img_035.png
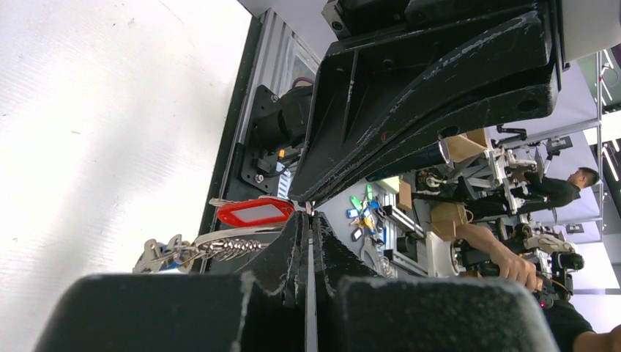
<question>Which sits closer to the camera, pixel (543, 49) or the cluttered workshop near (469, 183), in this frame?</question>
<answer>pixel (543, 49)</answer>
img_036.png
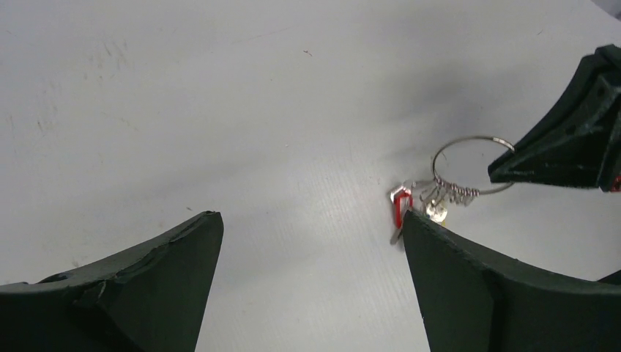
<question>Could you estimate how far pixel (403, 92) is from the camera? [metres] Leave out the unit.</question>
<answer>0.400</answer>
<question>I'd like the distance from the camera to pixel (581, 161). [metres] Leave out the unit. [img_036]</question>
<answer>0.263</answer>
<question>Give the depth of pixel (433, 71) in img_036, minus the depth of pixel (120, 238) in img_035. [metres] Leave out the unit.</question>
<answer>0.065</answer>
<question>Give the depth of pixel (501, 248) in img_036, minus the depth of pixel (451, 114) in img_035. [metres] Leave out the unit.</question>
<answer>0.254</answer>
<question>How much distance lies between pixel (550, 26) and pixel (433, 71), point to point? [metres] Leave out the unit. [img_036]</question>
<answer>0.183</answer>
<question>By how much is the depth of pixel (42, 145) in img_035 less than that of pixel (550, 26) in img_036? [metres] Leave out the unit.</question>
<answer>0.121</answer>
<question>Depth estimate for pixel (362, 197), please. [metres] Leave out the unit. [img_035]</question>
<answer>0.800</answer>
